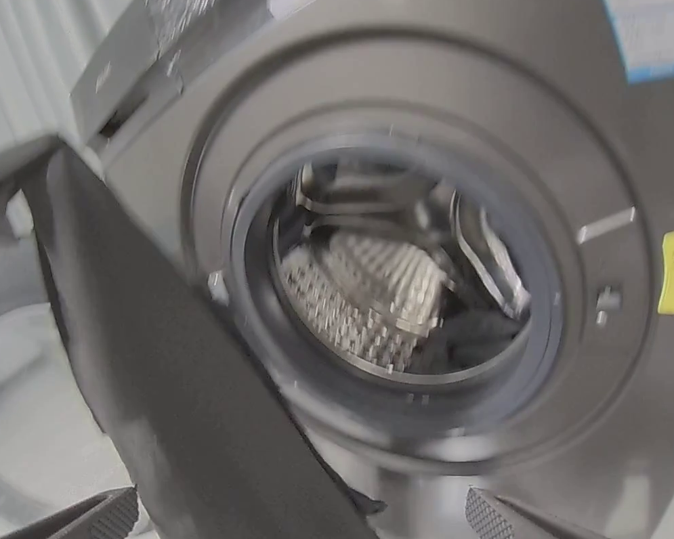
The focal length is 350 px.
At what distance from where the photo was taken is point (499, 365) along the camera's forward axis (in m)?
0.357

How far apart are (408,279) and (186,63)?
1.612ft

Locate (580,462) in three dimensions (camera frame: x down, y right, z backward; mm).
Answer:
(176, 241, -274)

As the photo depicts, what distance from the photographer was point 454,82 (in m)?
0.209

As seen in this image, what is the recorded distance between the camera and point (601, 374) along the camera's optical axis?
239mm

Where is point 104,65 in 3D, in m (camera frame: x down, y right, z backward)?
(-0.233, -0.244, -0.310)

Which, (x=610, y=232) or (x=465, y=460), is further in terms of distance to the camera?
(x=465, y=460)

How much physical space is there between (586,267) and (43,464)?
24.29 inches

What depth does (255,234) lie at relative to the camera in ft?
1.191

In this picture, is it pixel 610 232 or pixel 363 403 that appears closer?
pixel 610 232

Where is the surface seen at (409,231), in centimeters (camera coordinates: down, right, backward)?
(-6.4, 11.9, -58.3)

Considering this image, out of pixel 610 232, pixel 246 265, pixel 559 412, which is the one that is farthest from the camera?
pixel 246 265

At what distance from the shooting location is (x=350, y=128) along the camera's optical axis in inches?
10.02

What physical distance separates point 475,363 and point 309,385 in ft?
0.743

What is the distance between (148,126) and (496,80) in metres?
0.319

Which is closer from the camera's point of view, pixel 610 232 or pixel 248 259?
pixel 610 232

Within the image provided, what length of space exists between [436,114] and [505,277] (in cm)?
39.5

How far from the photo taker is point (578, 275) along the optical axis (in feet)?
0.737

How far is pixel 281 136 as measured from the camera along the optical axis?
28.6 cm

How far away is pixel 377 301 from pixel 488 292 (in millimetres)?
206

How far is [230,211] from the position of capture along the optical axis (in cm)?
34.5

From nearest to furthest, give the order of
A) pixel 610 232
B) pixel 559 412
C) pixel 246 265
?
pixel 610 232 < pixel 559 412 < pixel 246 265

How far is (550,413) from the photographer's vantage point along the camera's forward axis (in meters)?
0.278
